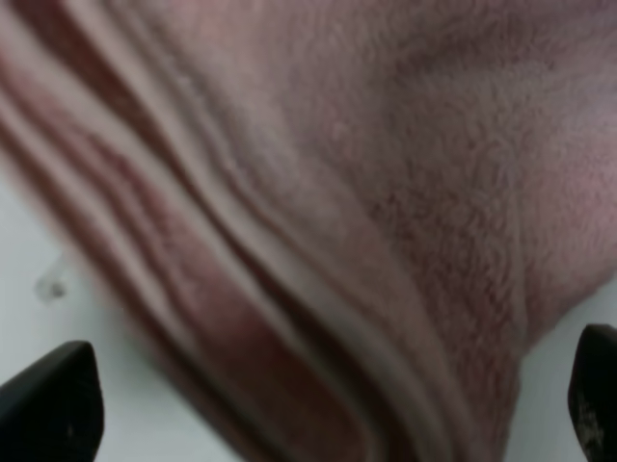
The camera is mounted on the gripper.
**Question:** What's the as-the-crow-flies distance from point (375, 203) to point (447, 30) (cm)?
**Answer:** Estimated: 4.4 cm.

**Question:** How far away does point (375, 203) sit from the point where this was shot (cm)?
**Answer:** About 12.6 cm.

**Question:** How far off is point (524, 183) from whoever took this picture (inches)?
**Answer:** Point (524, 183) sits about 5.2 in away.

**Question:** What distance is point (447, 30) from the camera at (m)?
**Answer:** 0.133 m, roughly.

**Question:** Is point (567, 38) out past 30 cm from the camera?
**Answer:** no

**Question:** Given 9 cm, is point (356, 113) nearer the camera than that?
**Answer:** no

